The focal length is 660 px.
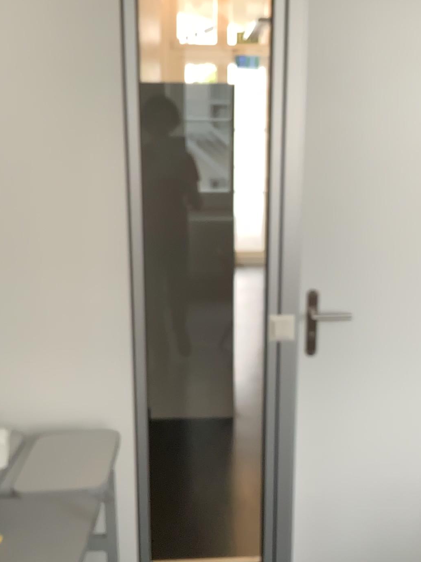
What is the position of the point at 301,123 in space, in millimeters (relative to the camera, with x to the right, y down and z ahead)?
(276, -476, 1999)

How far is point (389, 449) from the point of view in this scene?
229 centimetres

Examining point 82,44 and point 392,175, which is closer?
point 82,44

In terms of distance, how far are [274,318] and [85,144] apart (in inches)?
31.2

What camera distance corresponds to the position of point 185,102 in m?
3.50

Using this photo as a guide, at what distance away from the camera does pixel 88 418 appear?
216 centimetres

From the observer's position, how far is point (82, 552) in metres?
1.90

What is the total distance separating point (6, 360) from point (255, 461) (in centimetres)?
162

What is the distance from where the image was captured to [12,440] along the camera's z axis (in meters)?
1.93

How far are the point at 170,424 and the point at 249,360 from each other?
2.31 feet

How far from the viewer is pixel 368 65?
6.59 feet

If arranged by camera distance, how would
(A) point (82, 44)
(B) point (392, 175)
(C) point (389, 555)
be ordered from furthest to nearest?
(C) point (389, 555)
(B) point (392, 175)
(A) point (82, 44)

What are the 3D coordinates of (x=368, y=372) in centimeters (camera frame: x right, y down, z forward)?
(54, 31, 222)

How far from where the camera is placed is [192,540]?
2.63 meters

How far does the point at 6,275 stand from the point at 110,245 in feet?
1.08

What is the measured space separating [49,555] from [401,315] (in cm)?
130

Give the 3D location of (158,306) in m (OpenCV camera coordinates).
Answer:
(-0.30, 0.14, 3.78)

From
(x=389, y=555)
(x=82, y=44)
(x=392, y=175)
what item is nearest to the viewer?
(x=82, y=44)

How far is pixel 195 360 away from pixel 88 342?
5.73ft

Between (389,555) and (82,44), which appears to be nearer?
(82,44)

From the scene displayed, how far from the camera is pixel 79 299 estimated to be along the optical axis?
2085 mm

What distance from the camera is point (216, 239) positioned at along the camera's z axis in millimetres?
3665

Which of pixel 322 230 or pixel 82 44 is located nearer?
pixel 82 44
